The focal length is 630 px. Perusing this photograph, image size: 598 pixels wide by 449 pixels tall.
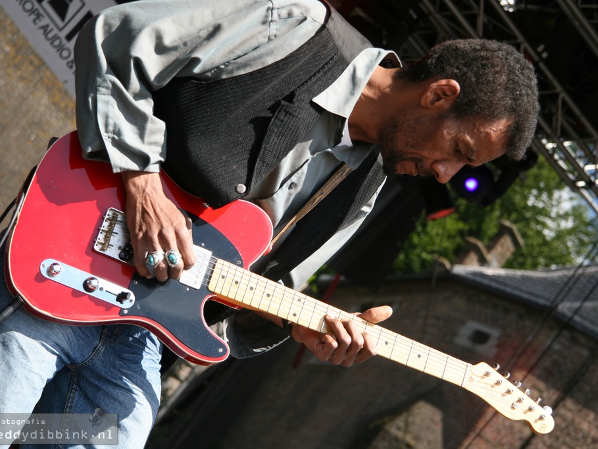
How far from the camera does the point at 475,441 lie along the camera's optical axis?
512 inches

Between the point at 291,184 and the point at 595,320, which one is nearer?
the point at 291,184

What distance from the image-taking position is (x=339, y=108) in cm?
231

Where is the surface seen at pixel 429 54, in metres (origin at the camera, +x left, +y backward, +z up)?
(-0.52, -2.48, 0.68)

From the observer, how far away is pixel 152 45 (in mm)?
1964

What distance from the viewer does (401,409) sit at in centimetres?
1423

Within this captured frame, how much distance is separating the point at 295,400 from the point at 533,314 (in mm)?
6549

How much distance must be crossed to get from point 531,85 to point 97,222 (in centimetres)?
166

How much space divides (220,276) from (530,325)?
13.5 m

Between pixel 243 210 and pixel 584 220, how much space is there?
26.7 m

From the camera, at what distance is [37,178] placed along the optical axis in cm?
201

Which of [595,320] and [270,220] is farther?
[595,320]

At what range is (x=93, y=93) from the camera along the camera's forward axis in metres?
1.97

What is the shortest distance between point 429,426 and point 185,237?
12.7m

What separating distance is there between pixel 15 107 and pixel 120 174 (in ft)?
9.32

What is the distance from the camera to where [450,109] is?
2.35 m

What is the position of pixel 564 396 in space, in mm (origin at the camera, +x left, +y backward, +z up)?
(-5500, -12881, -3569)

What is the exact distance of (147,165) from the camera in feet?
6.72

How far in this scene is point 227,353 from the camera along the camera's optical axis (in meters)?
2.21

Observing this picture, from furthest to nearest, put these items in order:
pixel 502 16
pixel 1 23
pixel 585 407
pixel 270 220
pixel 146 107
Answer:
pixel 585 407 → pixel 502 16 → pixel 1 23 → pixel 270 220 → pixel 146 107

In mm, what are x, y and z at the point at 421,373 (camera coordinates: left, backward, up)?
(-2866, -14596, -3490)

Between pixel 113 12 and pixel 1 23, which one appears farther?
pixel 1 23

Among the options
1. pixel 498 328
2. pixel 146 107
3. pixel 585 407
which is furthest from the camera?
pixel 498 328
